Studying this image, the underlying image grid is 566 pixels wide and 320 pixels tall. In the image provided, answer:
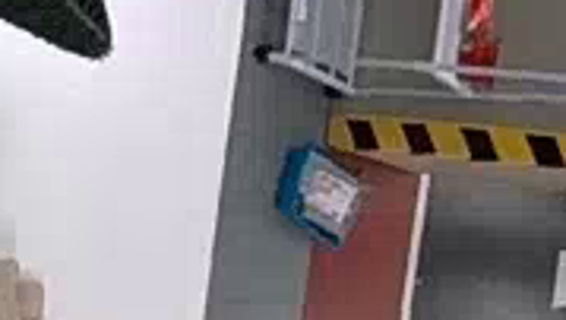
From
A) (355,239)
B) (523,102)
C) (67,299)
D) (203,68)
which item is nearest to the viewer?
(67,299)

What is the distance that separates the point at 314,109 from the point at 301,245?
0.42m

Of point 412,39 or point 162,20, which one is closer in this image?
point 162,20

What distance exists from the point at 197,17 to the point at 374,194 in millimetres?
2184

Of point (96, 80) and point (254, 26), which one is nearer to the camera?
point (96, 80)

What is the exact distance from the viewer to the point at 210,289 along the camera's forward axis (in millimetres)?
1758

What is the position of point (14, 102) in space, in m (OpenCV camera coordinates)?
(-0.118, -0.024, 0.329)

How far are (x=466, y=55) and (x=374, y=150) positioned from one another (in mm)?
478

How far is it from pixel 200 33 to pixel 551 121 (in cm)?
157.6

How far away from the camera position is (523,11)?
1.89 meters

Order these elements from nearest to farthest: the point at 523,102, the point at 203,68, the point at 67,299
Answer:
1. the point at 67,299
2. the point at 203,68
3. the point at 523,102

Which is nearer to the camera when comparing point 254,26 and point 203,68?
point 203,68

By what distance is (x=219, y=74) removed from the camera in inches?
17.40

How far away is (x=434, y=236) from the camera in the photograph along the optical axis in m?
3.17

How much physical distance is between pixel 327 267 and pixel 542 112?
894 mm

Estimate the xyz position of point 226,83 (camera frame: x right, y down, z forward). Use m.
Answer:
(-0.034, -0.047, 0.446)

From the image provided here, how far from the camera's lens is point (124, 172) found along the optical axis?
1.258 ft

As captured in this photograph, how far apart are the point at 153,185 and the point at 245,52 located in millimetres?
1439

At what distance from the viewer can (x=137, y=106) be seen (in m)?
0.39

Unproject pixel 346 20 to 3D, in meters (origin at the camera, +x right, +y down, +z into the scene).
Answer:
(0.193, -0.406, 2.058)

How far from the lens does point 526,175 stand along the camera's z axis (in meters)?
2.17

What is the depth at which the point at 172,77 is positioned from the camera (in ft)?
1.34

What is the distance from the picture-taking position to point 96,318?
1.225 ft
